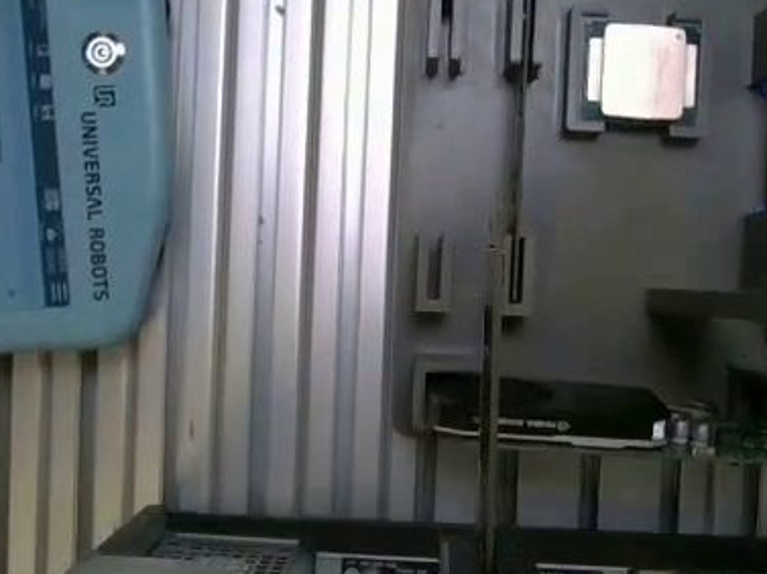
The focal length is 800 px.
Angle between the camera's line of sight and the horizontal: 89 degrees
